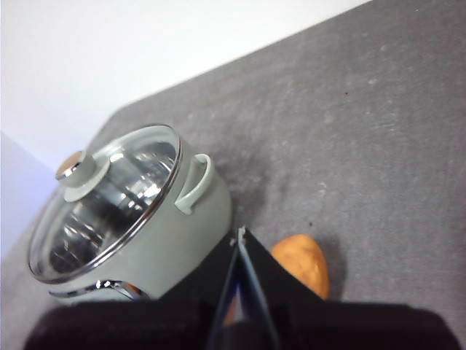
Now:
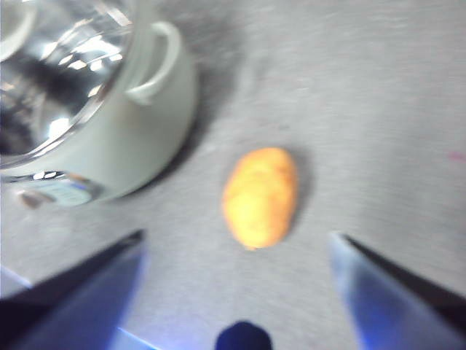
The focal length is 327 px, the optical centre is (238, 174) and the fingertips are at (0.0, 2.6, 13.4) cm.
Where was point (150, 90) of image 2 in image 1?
[191, 199]
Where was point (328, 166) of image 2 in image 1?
[354, 249]
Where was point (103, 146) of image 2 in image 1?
[152, 253]
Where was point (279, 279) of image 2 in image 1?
out of view
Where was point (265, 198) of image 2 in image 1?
[297, 276]
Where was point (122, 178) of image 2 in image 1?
[167, 285]
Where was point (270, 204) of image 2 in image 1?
[302, 281]
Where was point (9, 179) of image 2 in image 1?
[68, 294]
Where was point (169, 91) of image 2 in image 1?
[207, 202]
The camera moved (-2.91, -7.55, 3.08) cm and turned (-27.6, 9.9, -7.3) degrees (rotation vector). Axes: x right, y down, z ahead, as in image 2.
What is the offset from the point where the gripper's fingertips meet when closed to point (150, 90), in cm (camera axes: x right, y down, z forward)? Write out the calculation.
Match in image 1: (191, 199)
Lens distortion: small
Without the rotation = (191, 199) rotated by (27.6, -9.9, 7.3) degrees = (131, 20)
Shift in y = 20 - 90 = -70 px
Pixels from centre = 20 - 174 = -154 px
Depth = (focal length × move down - pixels from centre × move ahead) / shift = (327 × (-7.55) - (-154) × 3.08) / (-70) = (-2468.85 - (-474.32)) / (-70) = -1994.53 / (-70) = 28.5 cm
Right of the camera = (x - centre x) × depth / focal length = (150 - 238) × 28.5 / 327 = -7.7 cm
Down from the camera = (y - centre y) × depth / focal length = (90 - 174) × 28.5 / 327 = -7.3 cm
From the fingertips = (right, down, depth) - fingertips = (-7.7, -7.3, 28.5) - (0.0, 2.6, 13.4) = (-7.7, -9.9, 15.1) cm
Between the fingers? no
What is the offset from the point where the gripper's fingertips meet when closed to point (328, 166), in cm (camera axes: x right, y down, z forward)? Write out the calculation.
Match in image 1: (354, 249)
Lens distortion: small
Without the rotation = (354, 249) rotated by (27.6, -9.9, 7.3) degrees = (293, 99)
Shift in y = 99 - 166 = -67 px
Pixels from centre = 99 - 174 = -75 px
Depth = (focal length × move down - pixels from centre × move ahead) / shift = (327 × (-7.55) - (-75) × 3.08) / (-67) = (-2468.85 - (-231)) / (-67) = -2237.85 / (-67) = 33.4 cm
Right of the camera = (x - centre x) × depth / focal length = (328 - 238) × 33.4 / 327 = 9.2 cm
Down from the camera = (y - centre y) × depth / focal length = (166 - 174) × 33.4 / 327 = -0.8 cm
From the fingertips = (right, down, depth) - fingertips = (9.2, -0.8, 33.4) - (0.0, 2.6, 13.4) = (9.2, -3.4, 20.0) cm
Between the fingers? no
